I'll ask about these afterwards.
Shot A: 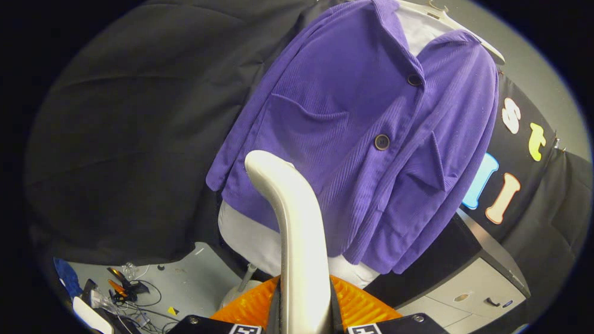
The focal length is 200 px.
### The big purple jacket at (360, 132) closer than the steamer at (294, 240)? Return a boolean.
False

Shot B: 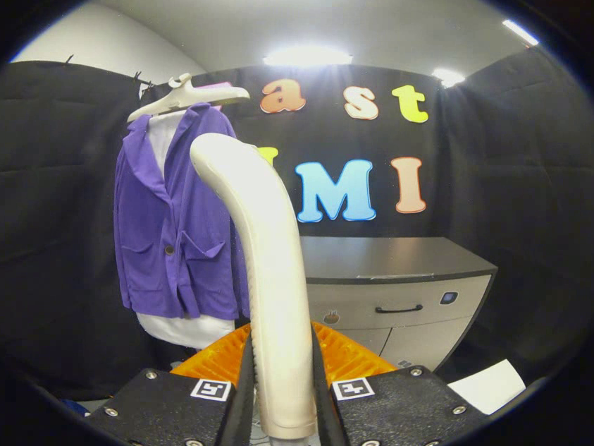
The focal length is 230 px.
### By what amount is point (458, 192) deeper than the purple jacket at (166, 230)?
Approximately 50.9 cm

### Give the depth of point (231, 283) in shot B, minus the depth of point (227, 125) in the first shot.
-28.0 cm

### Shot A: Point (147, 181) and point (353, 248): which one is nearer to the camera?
Point (353, 248)

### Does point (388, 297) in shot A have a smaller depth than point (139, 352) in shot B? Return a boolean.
True

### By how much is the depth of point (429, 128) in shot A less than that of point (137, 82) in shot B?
72.2 cm

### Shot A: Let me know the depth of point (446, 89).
Approximately 18.9 cm

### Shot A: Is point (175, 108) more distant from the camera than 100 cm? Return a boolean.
False

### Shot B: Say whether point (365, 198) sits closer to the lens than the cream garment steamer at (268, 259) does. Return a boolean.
False

